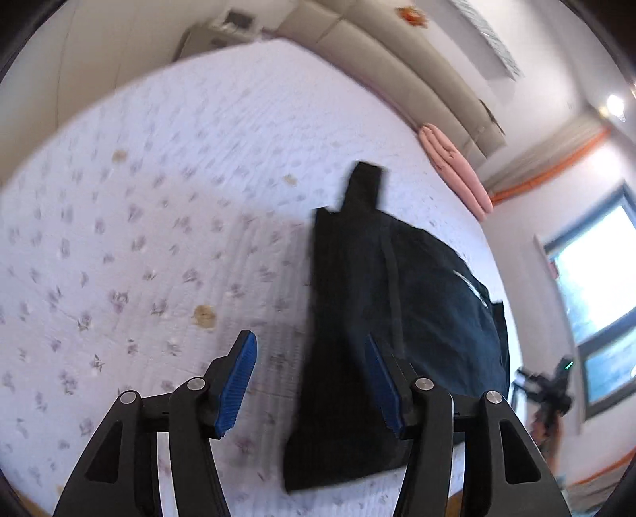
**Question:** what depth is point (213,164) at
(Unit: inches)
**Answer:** 9.5 in

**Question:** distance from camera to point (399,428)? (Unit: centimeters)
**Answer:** 6.0 cm

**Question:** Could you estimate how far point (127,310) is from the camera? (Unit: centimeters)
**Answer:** 13.8 cm

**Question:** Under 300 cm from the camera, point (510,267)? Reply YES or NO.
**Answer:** YES

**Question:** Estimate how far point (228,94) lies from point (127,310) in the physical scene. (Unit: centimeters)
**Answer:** 39.9 cm

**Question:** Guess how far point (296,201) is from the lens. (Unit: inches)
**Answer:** 11.8 in

